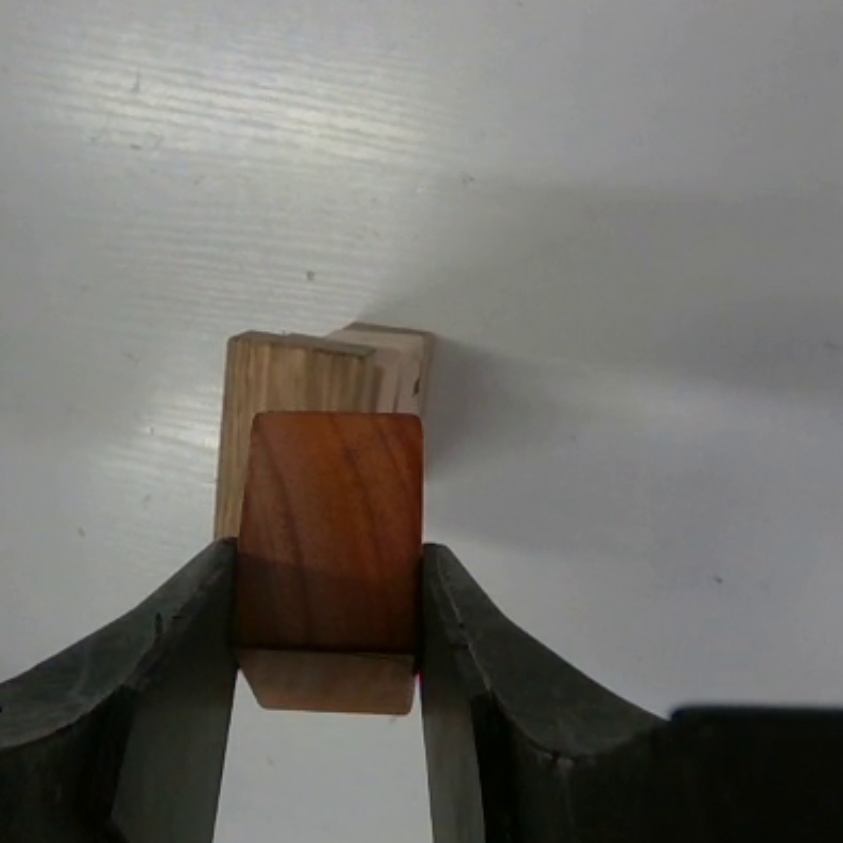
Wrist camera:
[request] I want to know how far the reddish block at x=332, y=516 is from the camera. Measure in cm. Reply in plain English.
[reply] In camera coordinates, the reddish block at x=332, y=516 has a depth of 13.8 cm.
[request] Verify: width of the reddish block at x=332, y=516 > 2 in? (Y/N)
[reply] N
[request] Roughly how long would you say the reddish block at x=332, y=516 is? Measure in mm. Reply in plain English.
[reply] The actual length of the reddish block at x=332, y=516 is close to 56 mm.
